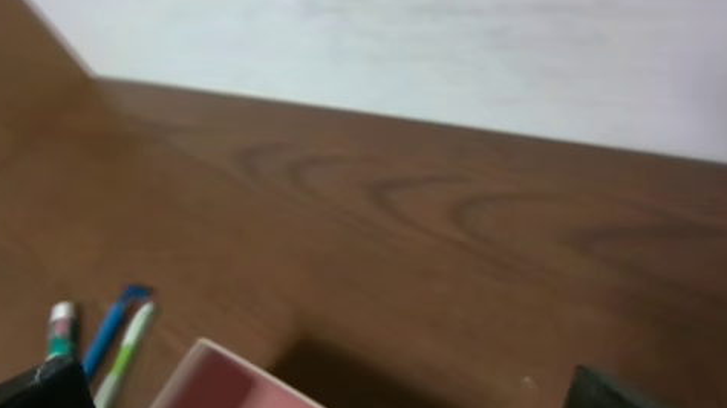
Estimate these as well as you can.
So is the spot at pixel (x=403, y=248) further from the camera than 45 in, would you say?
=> No
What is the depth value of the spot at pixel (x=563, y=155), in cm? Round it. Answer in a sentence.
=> The spot at pixel (x=563, y=155) has a depth from the camera of 48 cm.
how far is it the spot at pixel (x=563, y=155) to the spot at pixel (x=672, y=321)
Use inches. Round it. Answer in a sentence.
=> Between the spot at pixel (x=563, y=155) and the spot at pixel (x=672, y=321), the distance is 7 in.
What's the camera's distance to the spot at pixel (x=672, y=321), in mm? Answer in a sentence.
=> Along the camera's viewing axis, the spot at pixel (x=672, y=321) is 367 mm out.
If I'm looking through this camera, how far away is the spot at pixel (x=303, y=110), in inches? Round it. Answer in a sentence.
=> The estimated depth of the spot at pixel (x=303, y=110) from the camera is 26 in.
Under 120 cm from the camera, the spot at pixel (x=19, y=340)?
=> Yes
